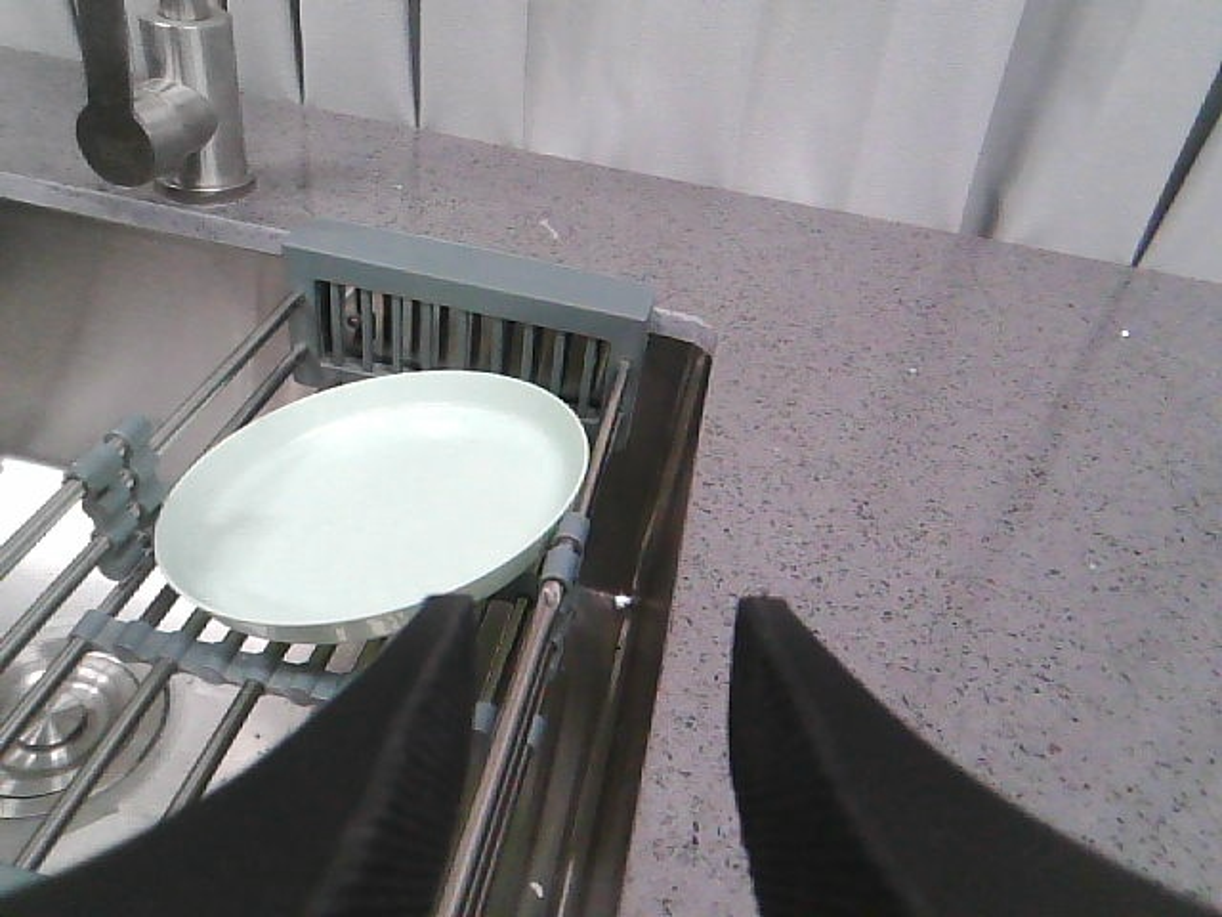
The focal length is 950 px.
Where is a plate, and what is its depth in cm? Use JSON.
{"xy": [379, 495], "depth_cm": 43.1}
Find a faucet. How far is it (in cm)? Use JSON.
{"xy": [172, 132], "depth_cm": 46.8}
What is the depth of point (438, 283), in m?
0.485
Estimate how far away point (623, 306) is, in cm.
48.3
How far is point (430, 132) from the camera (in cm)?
63.9
